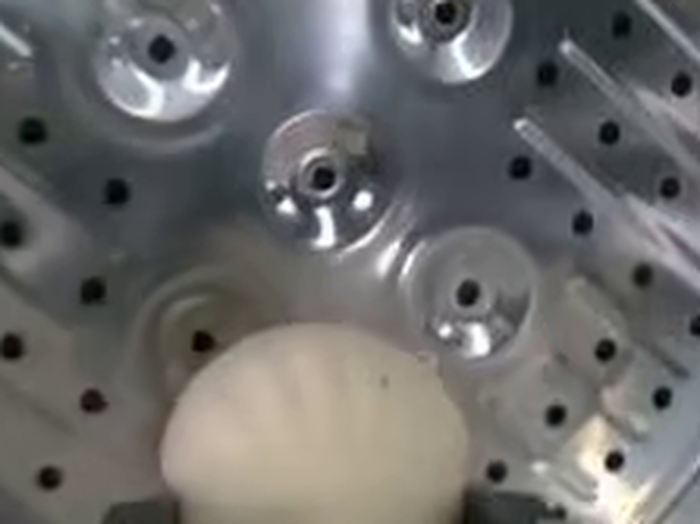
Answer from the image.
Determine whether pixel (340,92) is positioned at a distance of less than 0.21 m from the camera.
no

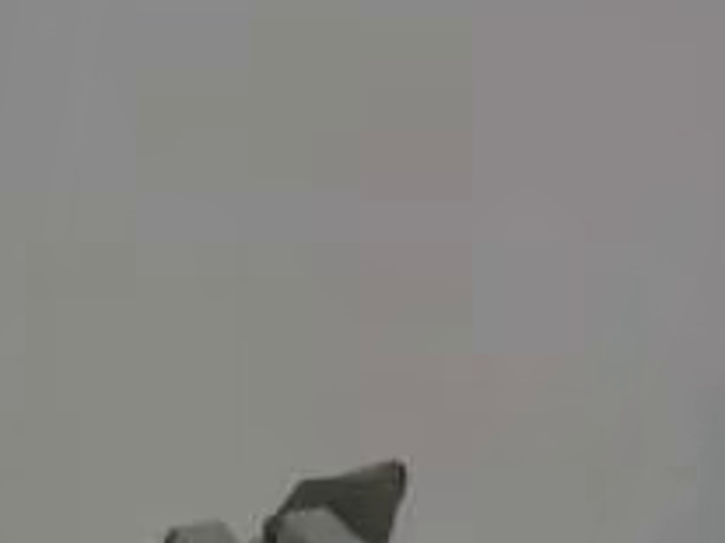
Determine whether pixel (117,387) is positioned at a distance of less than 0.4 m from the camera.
no

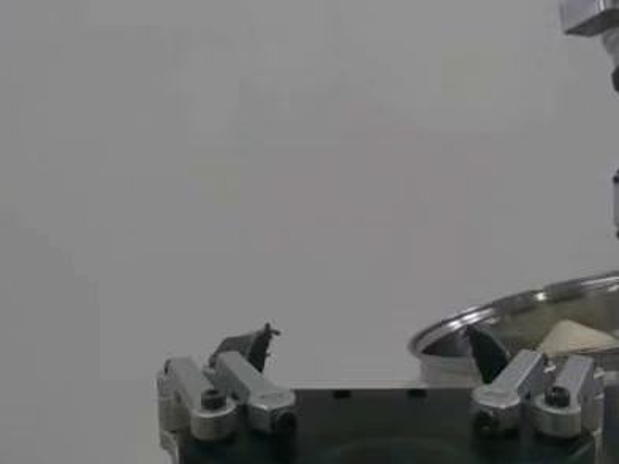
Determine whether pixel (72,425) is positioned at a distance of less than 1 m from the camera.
yes

